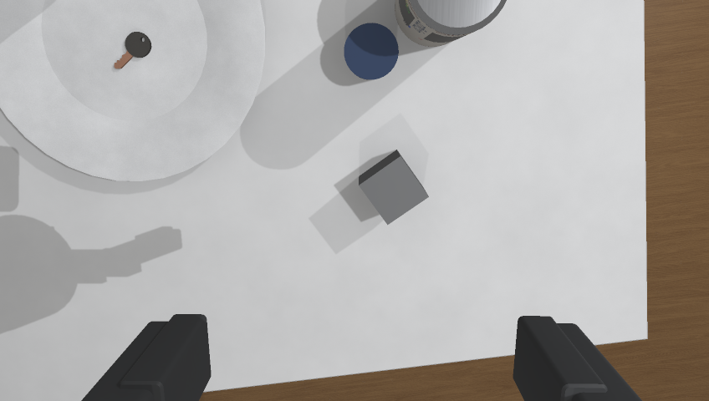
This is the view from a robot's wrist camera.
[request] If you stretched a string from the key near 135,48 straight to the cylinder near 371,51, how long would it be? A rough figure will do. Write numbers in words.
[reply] Twenty-one centimetres
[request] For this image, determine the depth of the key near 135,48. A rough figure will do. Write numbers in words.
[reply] Forty-three centimetres
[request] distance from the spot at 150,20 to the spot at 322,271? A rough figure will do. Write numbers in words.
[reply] Twenty-seven centimetres
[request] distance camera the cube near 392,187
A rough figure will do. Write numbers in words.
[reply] Forty-two centimetres
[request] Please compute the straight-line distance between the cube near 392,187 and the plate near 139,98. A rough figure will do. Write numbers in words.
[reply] Twenty-four centimetres
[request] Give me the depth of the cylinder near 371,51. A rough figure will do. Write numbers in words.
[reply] Forty centimetres
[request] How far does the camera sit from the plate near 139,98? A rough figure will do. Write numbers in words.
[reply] Forty-five centimetres
